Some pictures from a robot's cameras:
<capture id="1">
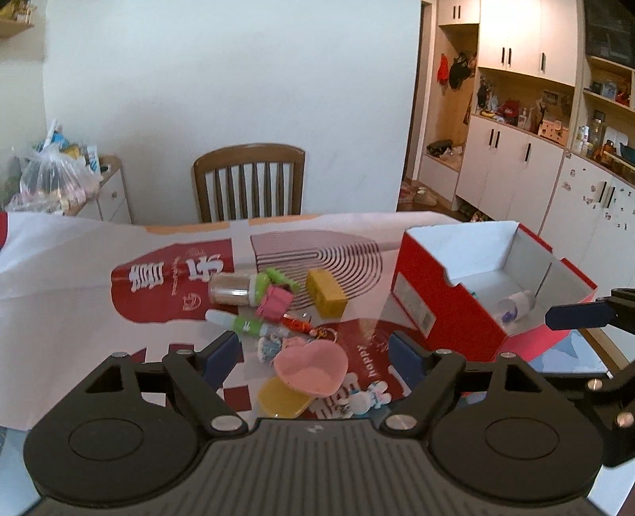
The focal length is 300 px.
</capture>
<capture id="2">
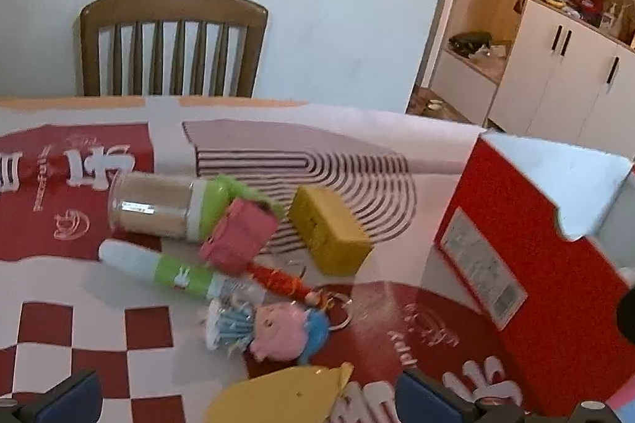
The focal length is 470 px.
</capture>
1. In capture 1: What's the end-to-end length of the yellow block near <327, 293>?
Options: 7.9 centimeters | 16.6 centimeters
7.9 centimeters
